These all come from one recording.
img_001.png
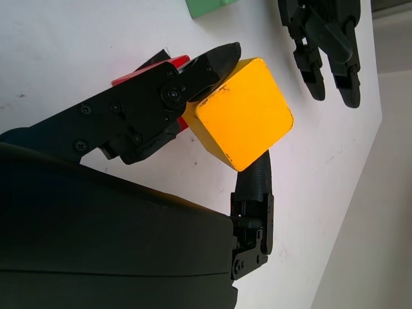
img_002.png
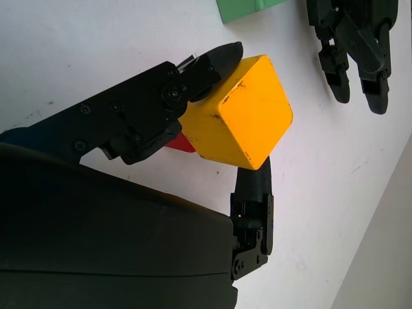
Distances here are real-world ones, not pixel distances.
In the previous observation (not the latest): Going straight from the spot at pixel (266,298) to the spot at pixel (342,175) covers fourteen inches.
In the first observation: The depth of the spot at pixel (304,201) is nineteen inches.
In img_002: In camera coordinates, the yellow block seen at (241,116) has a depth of five inches.
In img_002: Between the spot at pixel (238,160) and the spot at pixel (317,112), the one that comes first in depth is the spot at pixel (238,160).
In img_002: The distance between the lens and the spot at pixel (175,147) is eight inches.
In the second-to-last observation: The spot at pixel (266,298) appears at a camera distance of sixteen inches.
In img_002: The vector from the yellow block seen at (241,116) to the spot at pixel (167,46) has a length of five inches.
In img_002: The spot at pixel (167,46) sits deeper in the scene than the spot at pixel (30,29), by two inches.
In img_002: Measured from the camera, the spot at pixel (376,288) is twenty-seven inches away.
